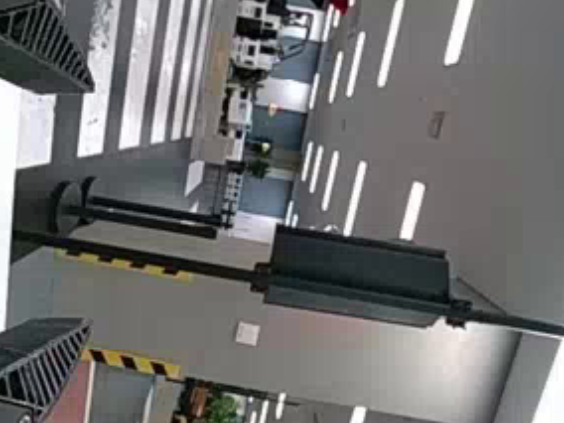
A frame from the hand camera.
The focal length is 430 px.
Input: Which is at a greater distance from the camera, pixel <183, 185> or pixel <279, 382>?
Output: pixel <183, 185>
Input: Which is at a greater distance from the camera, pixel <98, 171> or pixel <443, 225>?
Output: pixel <443, 225>
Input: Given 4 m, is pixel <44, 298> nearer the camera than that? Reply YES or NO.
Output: YES.
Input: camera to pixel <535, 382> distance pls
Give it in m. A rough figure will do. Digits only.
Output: 2.3
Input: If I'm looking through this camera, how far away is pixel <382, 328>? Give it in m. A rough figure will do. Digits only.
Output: 2.4
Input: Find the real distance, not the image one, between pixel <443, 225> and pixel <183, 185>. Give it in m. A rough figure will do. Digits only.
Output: 3.5
